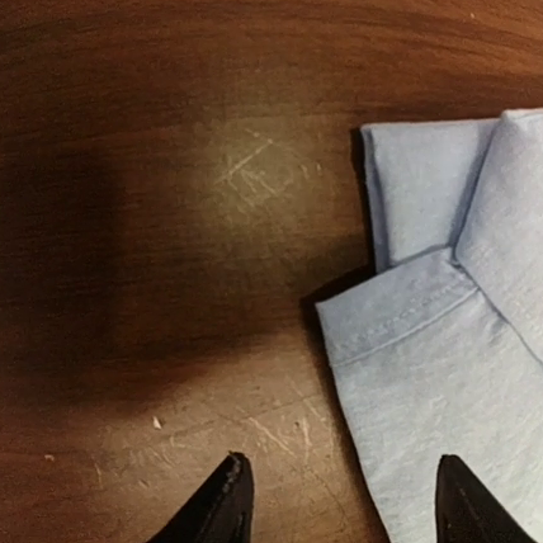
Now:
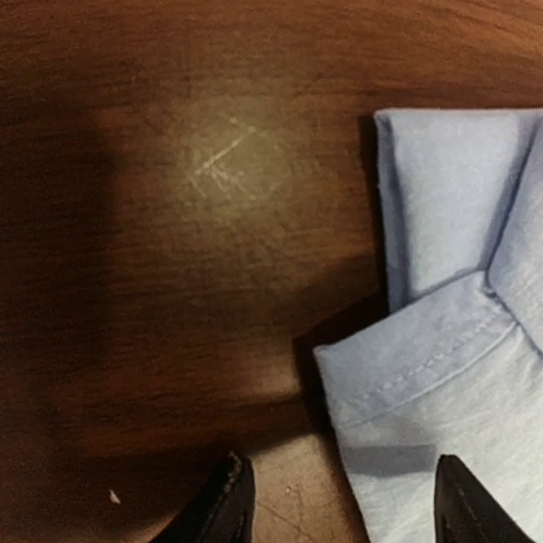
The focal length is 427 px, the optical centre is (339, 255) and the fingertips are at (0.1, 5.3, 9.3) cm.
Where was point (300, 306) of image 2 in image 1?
[306, 271]
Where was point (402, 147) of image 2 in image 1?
[380, 152]
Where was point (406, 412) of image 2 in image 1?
[386, 353]
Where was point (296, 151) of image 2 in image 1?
[302, 156]
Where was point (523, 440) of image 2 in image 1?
[488, 387]
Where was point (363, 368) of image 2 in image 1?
[352, 317]
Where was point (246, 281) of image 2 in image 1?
[266, 252]
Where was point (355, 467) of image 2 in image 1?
[349, 402]
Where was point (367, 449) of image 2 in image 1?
[357, 385]
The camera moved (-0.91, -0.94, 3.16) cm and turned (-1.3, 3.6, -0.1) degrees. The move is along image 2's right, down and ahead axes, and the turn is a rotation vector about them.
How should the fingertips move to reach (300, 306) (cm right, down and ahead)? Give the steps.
Same point in image 1: (306, 271)
Lens distortion: small
With the camera's turn undone = (306, 271) rotated by (1.3, -3.6, 0.1) degrees = (279, 261)
Shift in y = 261 - 306 = -45 px
Pixels from centre = 261 - 255 = 6 px
Depth = (focal length * move down - pixels from centre * move ahead) / shift = (427 * (-0.94) - 6 * 3.16) / (-45) = (-401.38 - 18.96) / (-45) = -420.34 / (-45) = 9.3 cm
Right of the camera = (x - centre x) * depth / focal length = (300 - 339) * 9.3 / 427 = -0.8 cm
Down from the camera = (y - centre y) * depth / focal length = (306 - 255) * 9.3 / 427 = 1.1 cm
From the fingertips = (right, down, depth) - fingertips = (-0.8, 1.1, 9.3) - (0.1, 5.3, 9.3) = (-0.9, -4.2, 0.0) cm
Between the fingers? no
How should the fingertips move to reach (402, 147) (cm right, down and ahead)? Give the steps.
Same point in image 1: (380, 152)
Lens distortion: small
With the camera's turn undone = (380, 152) rotated by (1.3, -3.6, 0.1) degrees = (353, 142)
Shift in x = 353 - 402 = -49 px
Pixels from centre = 353 - 339 = 14 px
Depth = (focal length * move right - pixels from centre * move ahead) / shift = (427 * (-0.91) - 14 * 3.16) / (-49) = (-388.57 - 44.24) / (-49) = -432.81 / (-49) = 8.8 cm
Right of the camera = (x - centre x) * depth / focal length = (402 - 339) * 8.8 / 427 = 1.3 cm
Down from the camera = (y - centre y) * depth / focal length = (147 - 255) * 8.8 / 427 = -2.2 cm
From the fingertips = (right, down, depth) - fingertips = (1.3, -2.2, 8.8) - (0.1, 5.3, 9.3) = (1.2, -7.5, -0.5) cm
Between the fingers? no
